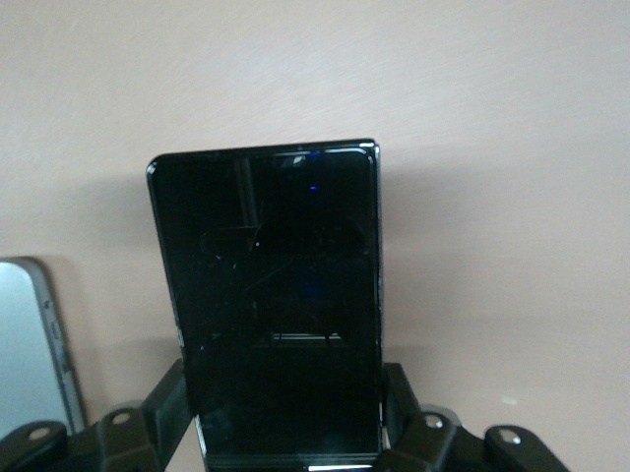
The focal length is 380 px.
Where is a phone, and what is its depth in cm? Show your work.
Location: (270, 230)
Edges: (175, 316), (381, 301)
Size in pixels = sqrt((381 - 175)^2 + (316 - 301)^2) = 207 px
Actual size: about 7.1 cm
Distance = focal length * actual size / size in pixels = 380 * 7.1 / 207 = 13.0 cm
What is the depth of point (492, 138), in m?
0.154
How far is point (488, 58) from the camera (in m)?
0.148
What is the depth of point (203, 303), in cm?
12.9
